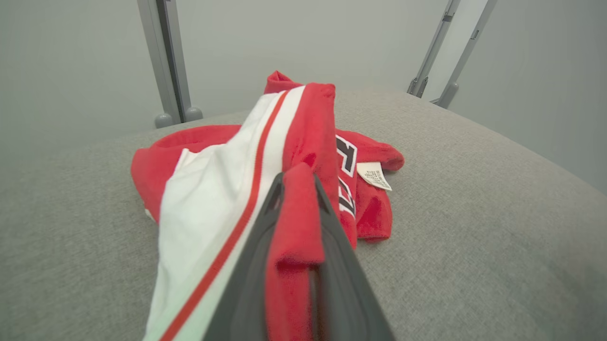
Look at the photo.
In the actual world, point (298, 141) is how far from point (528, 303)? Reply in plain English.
A straight line from point (298, 141) to point (528, 303) would be 21.0 centimeters long.

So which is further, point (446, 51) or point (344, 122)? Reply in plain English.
In terms of distance to the camera, between point (446, 51) and point (344, 122) the larger belongs to point (446, 51).

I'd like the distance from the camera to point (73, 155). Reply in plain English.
From where the picture was taken, point (73, 155) is about 21.6 centimeters away.

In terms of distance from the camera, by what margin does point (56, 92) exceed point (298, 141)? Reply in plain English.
Depth-wise, point (56, 92) exceeds point (298, 141) by 28.4 centimeters.

